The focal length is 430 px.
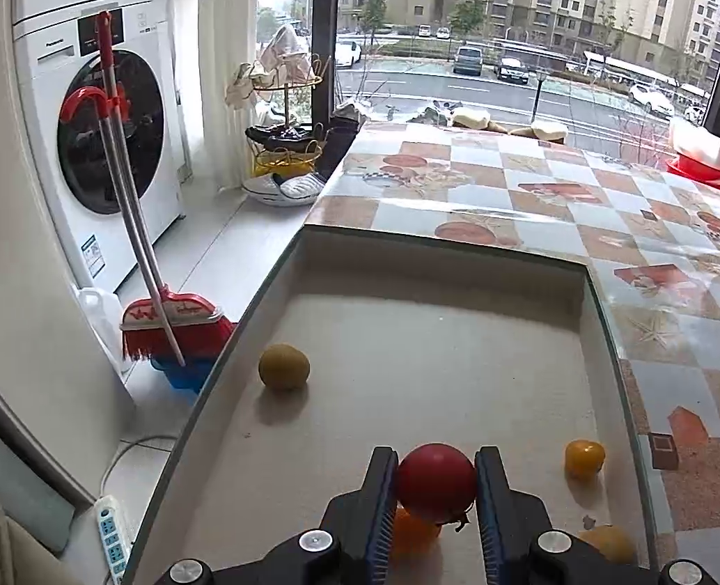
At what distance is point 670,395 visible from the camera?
0.22 m

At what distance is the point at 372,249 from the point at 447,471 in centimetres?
21.8

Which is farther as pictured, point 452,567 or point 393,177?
point 393,177

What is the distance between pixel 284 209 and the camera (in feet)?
5.19

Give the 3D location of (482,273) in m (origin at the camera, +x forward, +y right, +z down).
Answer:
(0.296, 0.086, -0.014)

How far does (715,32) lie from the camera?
48.19 inches

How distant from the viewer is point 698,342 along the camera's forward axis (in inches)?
10.21

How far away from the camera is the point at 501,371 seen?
0.24 m

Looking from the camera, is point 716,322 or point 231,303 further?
point 231,303

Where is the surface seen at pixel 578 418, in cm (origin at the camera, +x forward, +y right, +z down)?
(21.2, 12.2, 7.0)

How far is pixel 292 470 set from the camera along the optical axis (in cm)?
19.5

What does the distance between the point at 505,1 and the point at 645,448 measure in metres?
2.57

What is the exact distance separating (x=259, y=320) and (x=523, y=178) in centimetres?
37.5

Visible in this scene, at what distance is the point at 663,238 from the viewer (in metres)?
0.39

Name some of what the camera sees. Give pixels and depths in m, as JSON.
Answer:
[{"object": "small yellow-orange fruit", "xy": [584, 459], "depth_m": 0.176}, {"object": "dull yellow-green round fruit", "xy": [285, 366], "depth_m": 0.223}, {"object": "shallow grey-walled tray", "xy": [600, 320], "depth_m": 0.234}, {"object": "red tomato", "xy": [436, 481], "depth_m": 0.102}, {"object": "orange", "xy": [412, 532], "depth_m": 0.143}]

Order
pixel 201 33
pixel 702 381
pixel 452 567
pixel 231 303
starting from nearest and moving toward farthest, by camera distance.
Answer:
pixel 452 567
pixel 702 381
pixel 231 303
pixel 201 33

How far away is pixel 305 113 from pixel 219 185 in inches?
18.50

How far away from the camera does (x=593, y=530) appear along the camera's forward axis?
0.475ft
